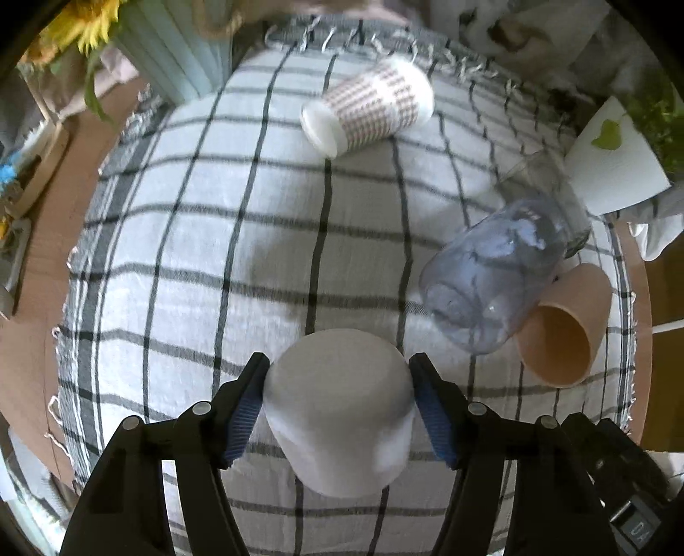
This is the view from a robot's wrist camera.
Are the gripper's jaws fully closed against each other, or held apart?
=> Held apart, around an object
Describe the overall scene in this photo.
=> A black gripper with two jaws holds a white, rounded object above a table covered by a white cloth with dark checked lines. A patterned paper cup, a tan cup and see-through containers lie on the cloth. Yellow flowers and a green plant in a white pot can be seen near the upper corners.
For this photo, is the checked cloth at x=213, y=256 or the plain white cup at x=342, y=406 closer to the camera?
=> plain white cup
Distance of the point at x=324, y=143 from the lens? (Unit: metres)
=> 0.184
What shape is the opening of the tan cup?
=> The opening of the tan cup is round.
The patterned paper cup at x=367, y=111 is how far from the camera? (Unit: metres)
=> 0.158
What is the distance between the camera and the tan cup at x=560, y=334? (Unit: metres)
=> 0.161
